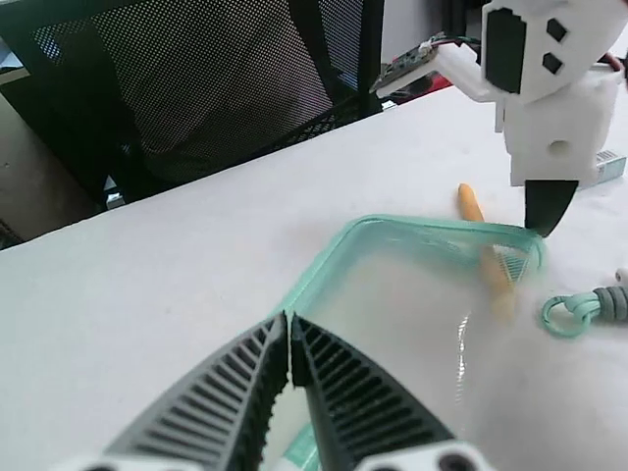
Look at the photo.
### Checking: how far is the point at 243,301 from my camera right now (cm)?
31.0 centimetres

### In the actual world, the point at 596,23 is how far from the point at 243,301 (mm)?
251 millimetres

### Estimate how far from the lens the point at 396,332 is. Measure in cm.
28.0 centimetres

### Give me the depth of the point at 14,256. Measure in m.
0.460 metres

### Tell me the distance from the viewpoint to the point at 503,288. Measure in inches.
11.1 inches

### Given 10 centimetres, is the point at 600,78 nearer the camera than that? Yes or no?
No

